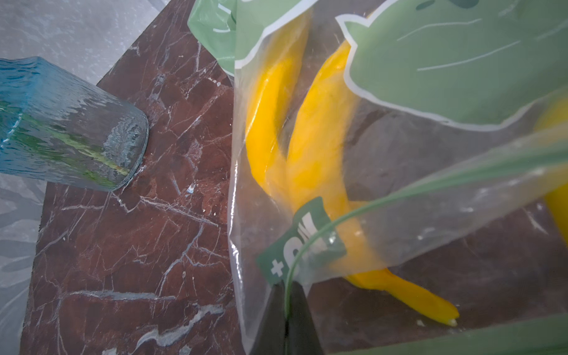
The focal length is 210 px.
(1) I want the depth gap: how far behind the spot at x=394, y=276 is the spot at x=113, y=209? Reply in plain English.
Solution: The camera's distance to the spot at x=113, y=209 is greater than its distance to the spot at x=394, y=276 by 17.2 cm.
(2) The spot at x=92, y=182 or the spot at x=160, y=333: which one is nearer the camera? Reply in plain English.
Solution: Of the spot at x=92, y=182 and the spot at x=160, y=333, the lower depth value goes to the spot at x=160, y=333.
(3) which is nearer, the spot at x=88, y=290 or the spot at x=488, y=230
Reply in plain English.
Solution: In the comparison between the spot at x=88, y=290 and the spot at x=488, y=230, the closer to the camera is the spot at x=488, y=230.
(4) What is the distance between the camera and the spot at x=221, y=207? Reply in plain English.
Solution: In this image, the depth of the spot at x=221, y=207 is roughly 20.2 cm.
